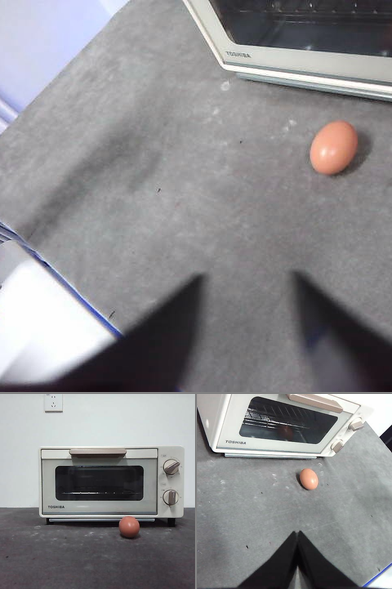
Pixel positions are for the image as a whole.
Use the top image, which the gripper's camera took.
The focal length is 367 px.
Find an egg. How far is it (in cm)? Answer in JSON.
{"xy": [333, 148], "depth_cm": 35.1}
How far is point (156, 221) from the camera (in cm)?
44.1
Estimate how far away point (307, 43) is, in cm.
38.5
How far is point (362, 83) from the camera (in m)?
0.384
